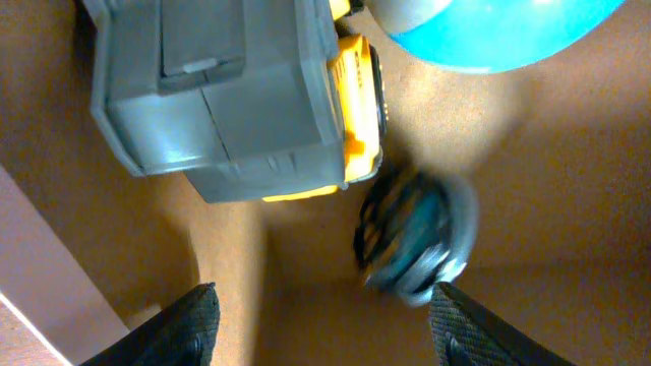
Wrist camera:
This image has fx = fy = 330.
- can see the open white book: No.
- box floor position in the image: (306, 306)
